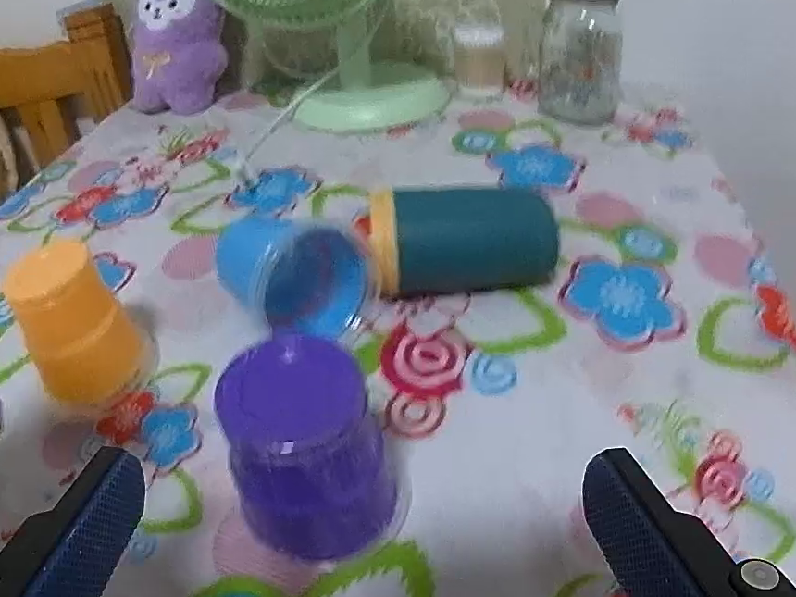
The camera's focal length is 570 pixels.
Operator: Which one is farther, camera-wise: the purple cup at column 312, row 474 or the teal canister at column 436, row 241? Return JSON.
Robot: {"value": "teal canister"}
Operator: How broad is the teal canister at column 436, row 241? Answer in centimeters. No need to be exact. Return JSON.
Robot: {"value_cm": 6}
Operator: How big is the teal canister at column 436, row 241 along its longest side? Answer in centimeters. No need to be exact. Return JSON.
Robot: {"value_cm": 11}
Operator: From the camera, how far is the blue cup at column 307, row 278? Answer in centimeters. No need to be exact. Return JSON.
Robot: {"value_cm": 32}
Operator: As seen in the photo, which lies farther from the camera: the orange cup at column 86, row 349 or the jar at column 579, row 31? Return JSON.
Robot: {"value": "jar"}
